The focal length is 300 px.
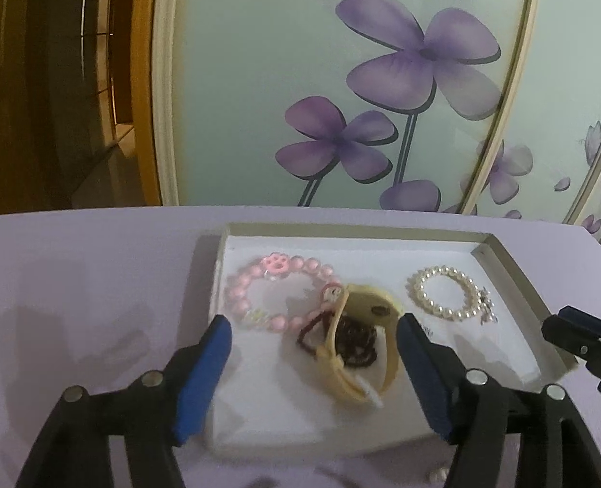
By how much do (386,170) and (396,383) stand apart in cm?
60.1

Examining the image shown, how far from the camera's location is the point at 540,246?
0.345m

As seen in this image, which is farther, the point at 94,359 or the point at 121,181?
the point at 121,181

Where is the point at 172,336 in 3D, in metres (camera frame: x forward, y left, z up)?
(0.189, 0.091, -0.065)

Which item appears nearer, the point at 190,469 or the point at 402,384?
the point at 190,469

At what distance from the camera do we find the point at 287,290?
23.0 cm

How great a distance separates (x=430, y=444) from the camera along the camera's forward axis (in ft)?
0.471

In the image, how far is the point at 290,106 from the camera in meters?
0.560

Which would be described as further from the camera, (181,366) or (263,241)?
(263,241)

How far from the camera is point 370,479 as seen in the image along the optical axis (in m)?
0.127

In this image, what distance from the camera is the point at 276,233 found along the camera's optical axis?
0.864 ft

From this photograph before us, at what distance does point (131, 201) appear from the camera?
1671mm

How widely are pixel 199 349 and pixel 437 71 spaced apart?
69.4cm

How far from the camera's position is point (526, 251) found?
32.9 centimetres

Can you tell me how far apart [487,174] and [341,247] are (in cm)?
69.1

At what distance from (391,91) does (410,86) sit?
0.154 ft

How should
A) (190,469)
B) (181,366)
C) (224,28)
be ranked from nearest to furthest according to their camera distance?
(181,366)
(190,469)
(224,28)

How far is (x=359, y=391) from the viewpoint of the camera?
0.496ft

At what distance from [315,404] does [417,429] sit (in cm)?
6.9

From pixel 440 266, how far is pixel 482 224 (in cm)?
16.0

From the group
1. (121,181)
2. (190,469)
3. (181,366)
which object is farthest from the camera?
(121,181)

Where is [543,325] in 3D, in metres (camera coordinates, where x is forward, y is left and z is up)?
(0.138, -0.157, -0.053)

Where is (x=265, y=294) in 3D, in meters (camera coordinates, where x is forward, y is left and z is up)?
(0.224, 0.027, -0.039)
